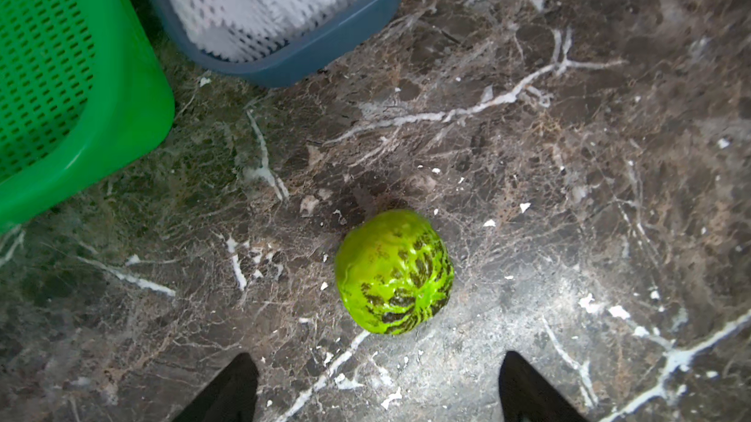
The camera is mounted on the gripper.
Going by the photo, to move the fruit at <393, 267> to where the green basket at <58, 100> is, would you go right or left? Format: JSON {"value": "left"}
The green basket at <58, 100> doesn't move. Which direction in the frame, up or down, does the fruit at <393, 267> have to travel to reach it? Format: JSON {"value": "up"}
